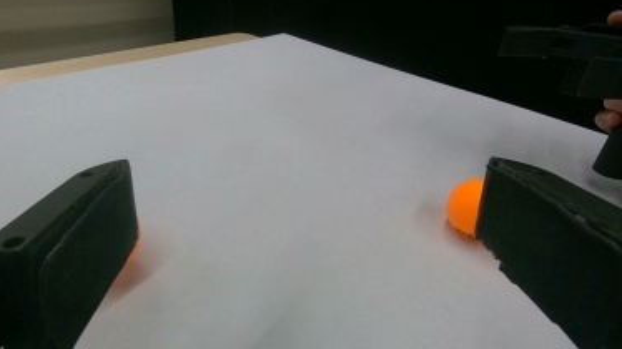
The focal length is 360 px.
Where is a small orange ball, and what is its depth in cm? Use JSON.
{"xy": [464, 198], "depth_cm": 22.4}
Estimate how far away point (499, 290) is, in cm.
20.5
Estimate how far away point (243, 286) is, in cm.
18.7
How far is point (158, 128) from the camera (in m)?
0.31
